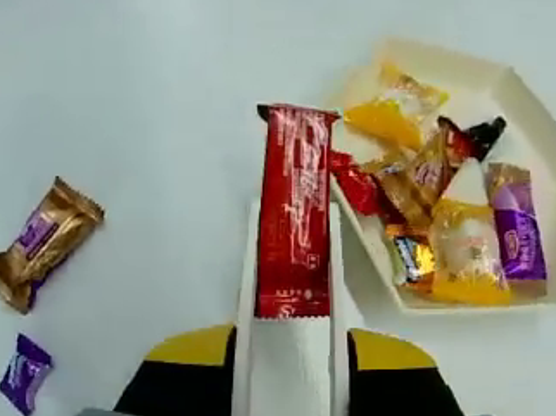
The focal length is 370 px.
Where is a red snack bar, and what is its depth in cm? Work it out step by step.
Location: (292, 233)
Edge pixels: (261, 211), (327, 212)
Span in the image = sqrt((327 - 261)^2 + (212 - 211)^2) = 66 px
Real span ≈ 2.4 cm
Distance from the camera = focal length * real span / span in the image = 370 * 2.4 / 66 = 13.5 cm
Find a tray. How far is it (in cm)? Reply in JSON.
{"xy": [486, 88], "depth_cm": 26.2}
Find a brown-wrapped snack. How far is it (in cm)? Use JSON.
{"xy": [66, 216], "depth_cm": 17.9}
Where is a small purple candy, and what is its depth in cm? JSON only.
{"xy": [28, 368], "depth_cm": 13.8}
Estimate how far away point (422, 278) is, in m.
0.175
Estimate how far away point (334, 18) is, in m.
0.318
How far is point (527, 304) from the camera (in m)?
0.159
